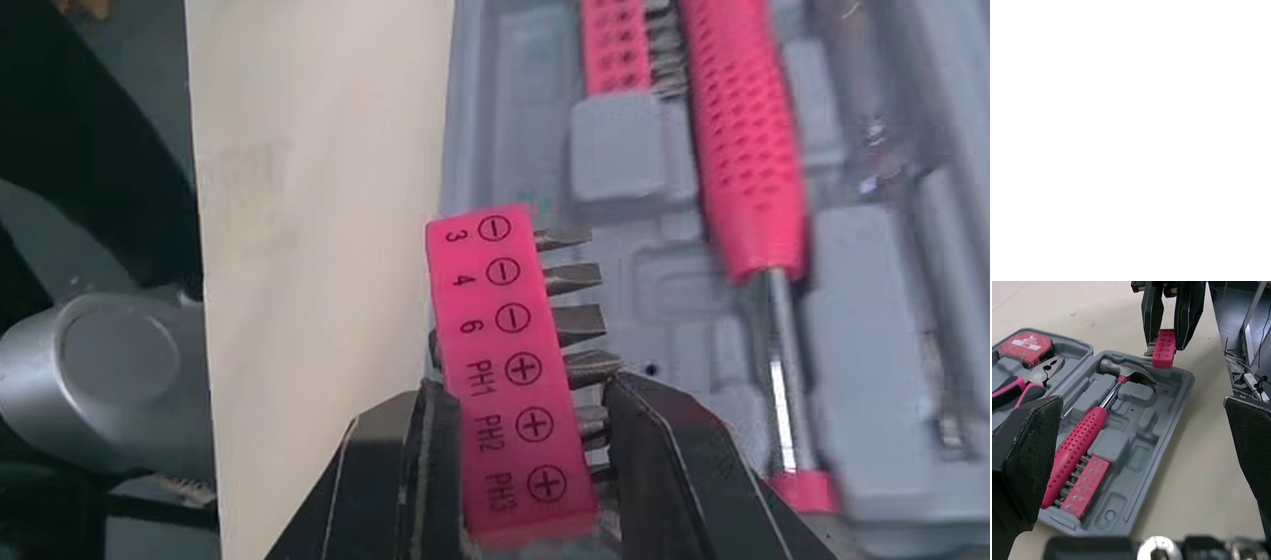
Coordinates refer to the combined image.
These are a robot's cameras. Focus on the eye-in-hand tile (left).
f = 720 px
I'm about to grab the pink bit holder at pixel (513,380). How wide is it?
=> around 1.6 cm
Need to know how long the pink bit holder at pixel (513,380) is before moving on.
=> around 4.7 cm
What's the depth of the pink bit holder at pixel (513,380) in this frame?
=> around 9.6 cm
